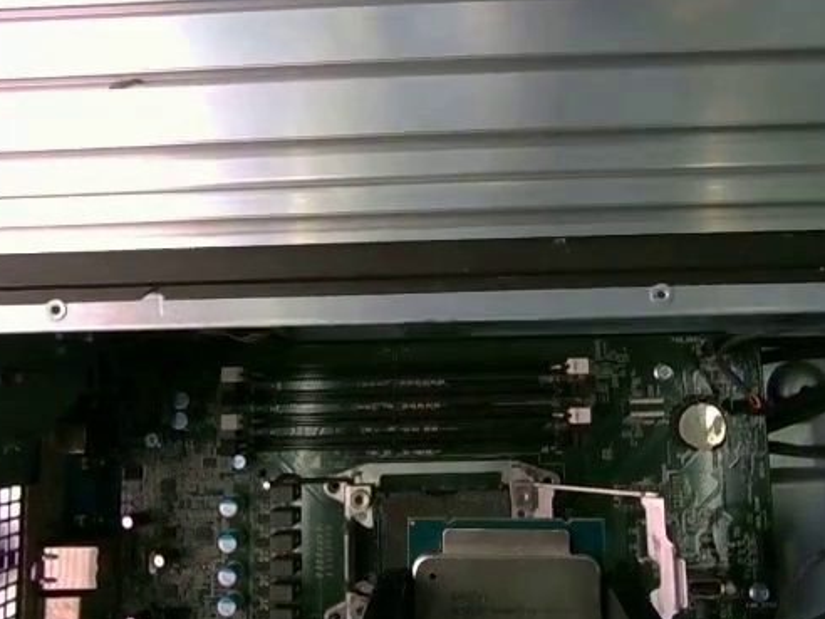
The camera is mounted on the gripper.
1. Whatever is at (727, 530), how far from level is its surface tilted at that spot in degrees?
1 degree
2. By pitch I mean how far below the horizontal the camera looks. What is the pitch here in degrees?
81 degrees
